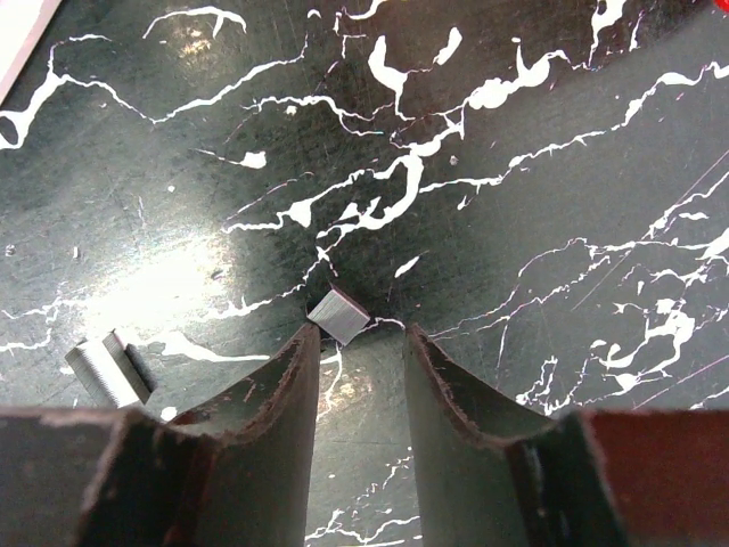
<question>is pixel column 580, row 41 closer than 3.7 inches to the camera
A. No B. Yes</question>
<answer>A.</answer>
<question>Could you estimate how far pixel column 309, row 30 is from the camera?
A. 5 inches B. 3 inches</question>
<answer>A.</answer>
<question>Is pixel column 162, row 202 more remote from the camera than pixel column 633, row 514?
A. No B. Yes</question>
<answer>B.</answer>
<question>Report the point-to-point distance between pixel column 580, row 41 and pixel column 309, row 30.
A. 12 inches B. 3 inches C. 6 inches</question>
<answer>B.</answer>
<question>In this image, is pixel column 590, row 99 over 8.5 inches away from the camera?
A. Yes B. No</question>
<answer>B.</answer>
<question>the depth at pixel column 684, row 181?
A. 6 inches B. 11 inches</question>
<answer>A.</answer>
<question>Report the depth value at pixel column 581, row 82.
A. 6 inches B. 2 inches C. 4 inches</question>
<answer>A.</answer>
